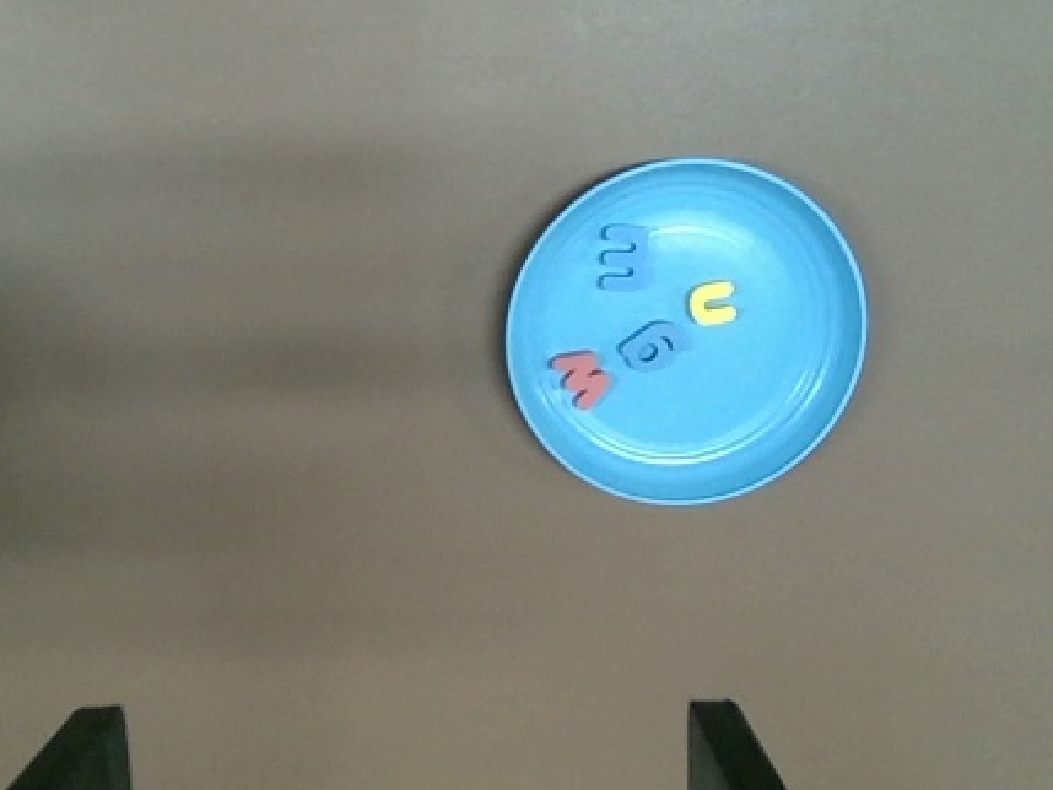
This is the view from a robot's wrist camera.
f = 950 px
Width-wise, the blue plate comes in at 8 in.
